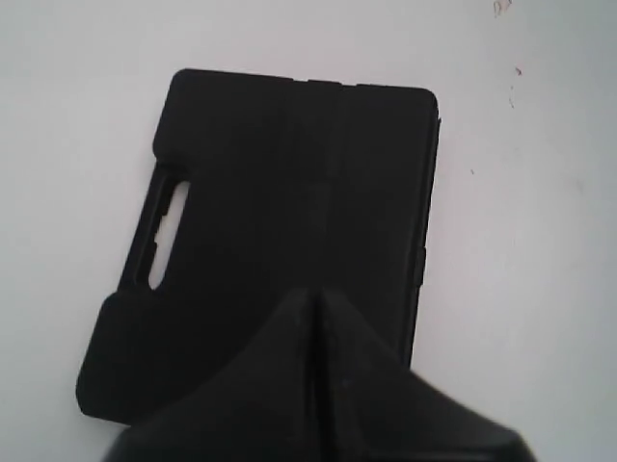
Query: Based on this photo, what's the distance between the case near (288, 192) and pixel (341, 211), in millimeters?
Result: Around 41 millimeters.
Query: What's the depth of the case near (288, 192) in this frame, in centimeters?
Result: That's 34.3 centimeters.
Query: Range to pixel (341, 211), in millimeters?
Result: Roughly 333 millimeters.
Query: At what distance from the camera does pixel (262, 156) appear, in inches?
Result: Pixel (262, 156) sits about 13.9 inches away.
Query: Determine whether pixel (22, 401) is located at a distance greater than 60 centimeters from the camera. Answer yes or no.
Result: No.
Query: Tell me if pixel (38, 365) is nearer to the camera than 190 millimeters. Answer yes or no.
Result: No.
